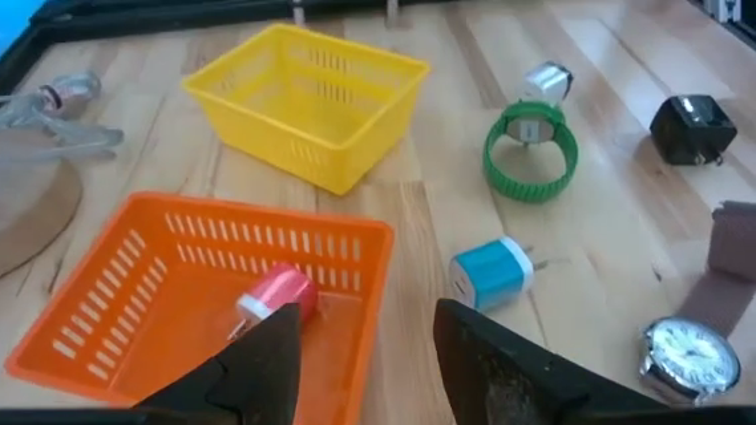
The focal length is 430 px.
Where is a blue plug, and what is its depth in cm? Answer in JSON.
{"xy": [490, 276], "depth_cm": 22.7}
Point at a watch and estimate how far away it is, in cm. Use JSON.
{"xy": [690, 359], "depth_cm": 20.3}
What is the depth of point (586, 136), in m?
0.33
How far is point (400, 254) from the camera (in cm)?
27.4
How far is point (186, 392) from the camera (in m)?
0.06
